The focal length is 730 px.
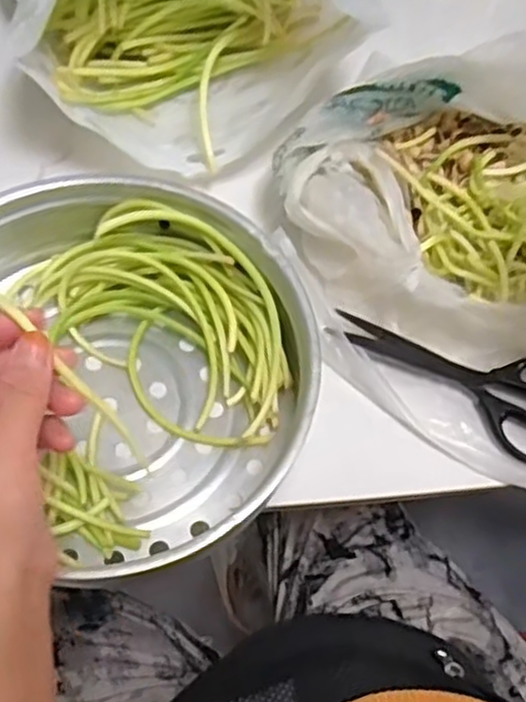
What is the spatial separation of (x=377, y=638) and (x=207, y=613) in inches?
27.05

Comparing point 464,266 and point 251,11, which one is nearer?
point 464,266

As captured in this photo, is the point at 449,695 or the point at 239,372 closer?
the point at 449,695

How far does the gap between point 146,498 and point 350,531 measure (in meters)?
0.249

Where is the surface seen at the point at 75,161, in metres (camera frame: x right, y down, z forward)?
(-0.141, -0.136, 0.581)

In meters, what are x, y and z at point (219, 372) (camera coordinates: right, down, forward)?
(-0.028, 0.016, 0.481)

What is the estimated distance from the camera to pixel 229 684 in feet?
1.580

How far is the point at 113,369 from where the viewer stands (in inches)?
19.13

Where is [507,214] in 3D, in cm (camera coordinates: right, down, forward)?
(16.6, -8.8, 52.4)

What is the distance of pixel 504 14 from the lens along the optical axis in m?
0.755

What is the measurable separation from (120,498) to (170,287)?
5.73 inches

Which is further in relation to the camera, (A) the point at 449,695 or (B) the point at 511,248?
(B) the point at 511,248

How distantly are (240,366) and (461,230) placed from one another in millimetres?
180

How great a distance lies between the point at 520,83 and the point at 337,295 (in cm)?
18.0

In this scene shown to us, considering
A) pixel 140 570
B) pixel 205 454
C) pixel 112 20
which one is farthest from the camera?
pixel 112 20

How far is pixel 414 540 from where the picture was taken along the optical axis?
619mm

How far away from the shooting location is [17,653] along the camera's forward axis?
0.898 ft

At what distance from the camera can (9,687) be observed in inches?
10.57

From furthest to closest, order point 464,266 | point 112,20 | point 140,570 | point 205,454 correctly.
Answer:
point 112,20 → point 464,266 → point 205,454 → point 140,570

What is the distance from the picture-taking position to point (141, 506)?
441mm

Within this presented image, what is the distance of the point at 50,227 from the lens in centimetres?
52.2

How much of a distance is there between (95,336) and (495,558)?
0.875 m

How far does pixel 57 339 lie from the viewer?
0.488m
